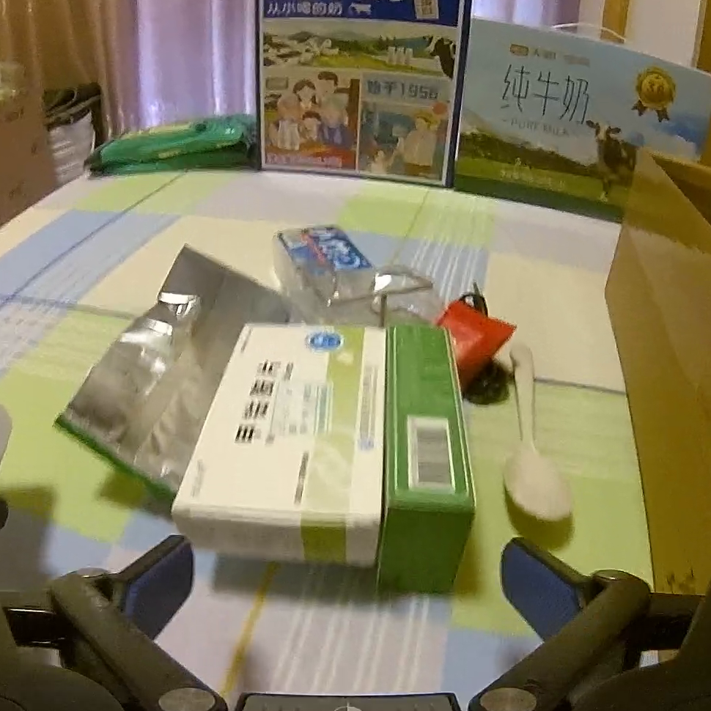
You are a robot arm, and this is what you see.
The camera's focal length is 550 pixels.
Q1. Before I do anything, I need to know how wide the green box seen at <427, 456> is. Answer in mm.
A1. 30 millimetres

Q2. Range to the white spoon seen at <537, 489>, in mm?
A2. 246 millimetres

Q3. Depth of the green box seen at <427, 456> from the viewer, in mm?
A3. 194 millimetres

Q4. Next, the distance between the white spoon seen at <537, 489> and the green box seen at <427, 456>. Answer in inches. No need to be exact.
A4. 3 inches

